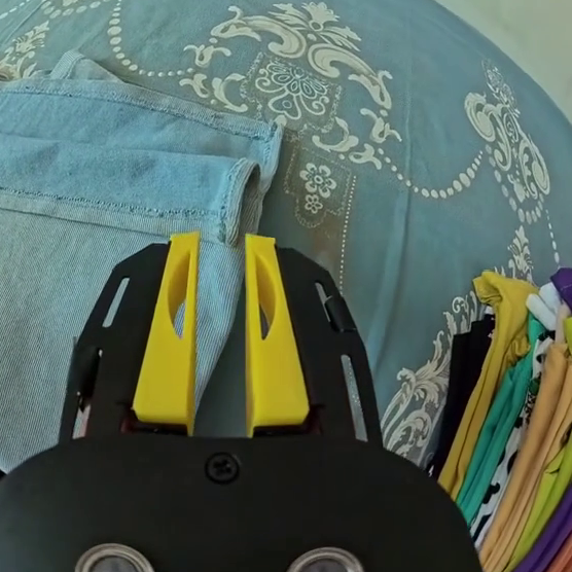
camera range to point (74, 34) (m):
0.237
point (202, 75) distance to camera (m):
0.284
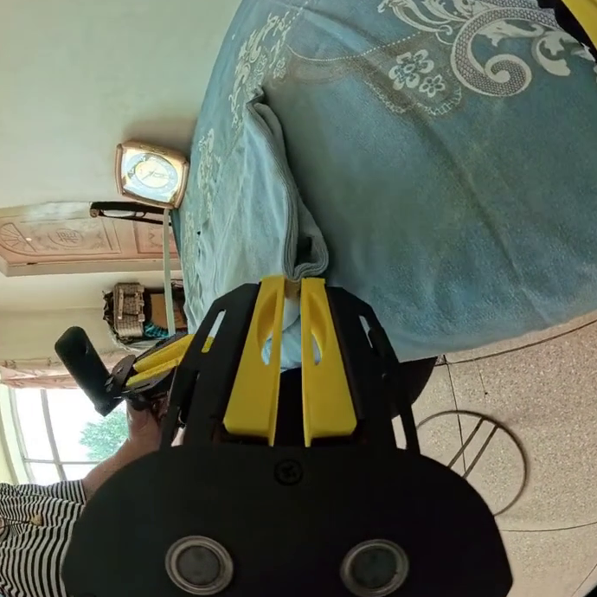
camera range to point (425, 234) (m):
0.143
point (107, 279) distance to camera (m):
2.159
